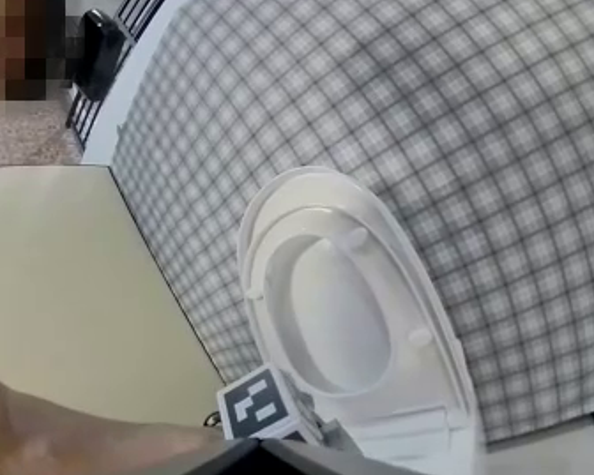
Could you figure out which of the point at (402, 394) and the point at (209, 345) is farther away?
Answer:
The point at (209, 345) is deeper.
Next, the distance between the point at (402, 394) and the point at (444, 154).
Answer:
roughly 20 in
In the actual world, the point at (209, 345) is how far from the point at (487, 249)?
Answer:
Estimated: 44 in.
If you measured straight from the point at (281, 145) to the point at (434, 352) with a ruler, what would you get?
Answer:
24 in
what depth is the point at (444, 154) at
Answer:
Estimated at 23 in.
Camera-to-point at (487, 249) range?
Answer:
Looks like 22 in.
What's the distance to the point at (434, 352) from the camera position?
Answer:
Depth: 15 in.
